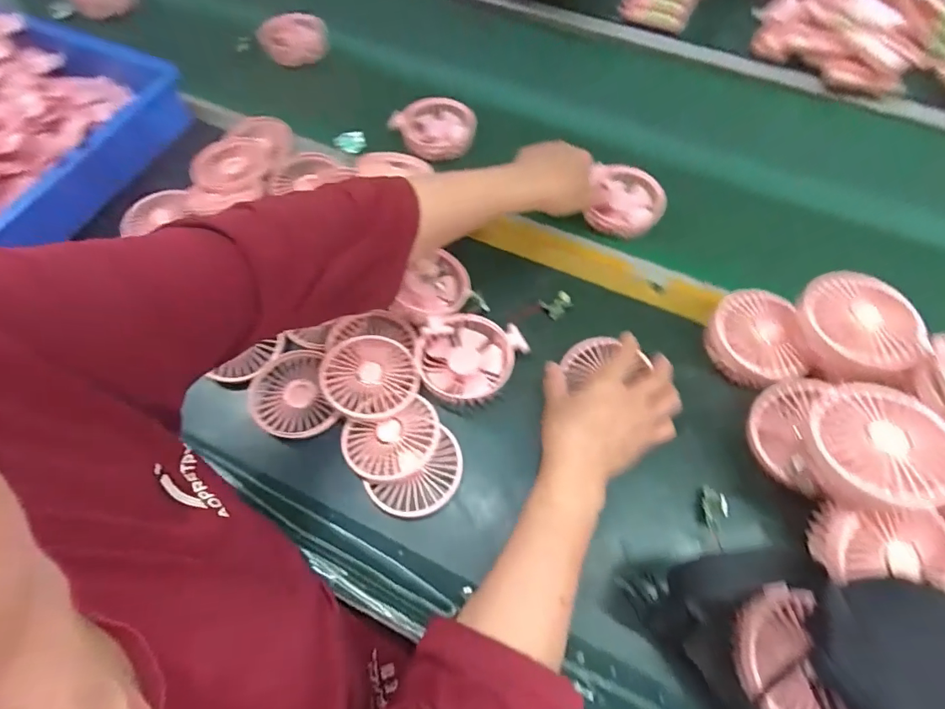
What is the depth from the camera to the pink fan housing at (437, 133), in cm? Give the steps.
Edge pixels: (387, 126), (477, 126)
Physical span parallel to the image plane ≈ 11.4 cm
Apparent span = 477 - 387 = 90 px
Focal length ≈ 470 px
Depth = focal length × physical span / apparent span = 470 × 11.4 / 90 = 59.5 cm
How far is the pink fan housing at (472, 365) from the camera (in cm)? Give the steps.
Edge pixels: (414, 347), (529, 347)
Physical span parallel to the image plane ≈ 10.8 cm
Apparent span = 529 - 414 = 115 px
Depth = focal length × physical span / apparent span = 470 × 10.8 / 115 = 44.1 cm
